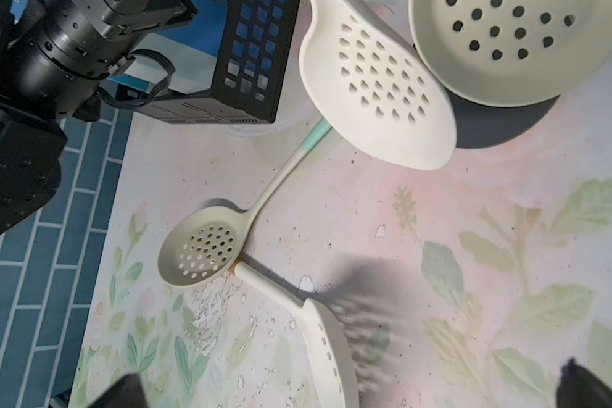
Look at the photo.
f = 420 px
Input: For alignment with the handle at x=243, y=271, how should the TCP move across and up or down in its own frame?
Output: 0.110 meters to the left, 0.227 meters down
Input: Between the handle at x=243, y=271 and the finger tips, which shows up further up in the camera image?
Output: the handle at x=243, y=271
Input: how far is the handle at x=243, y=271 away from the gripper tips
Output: 0.384 meters
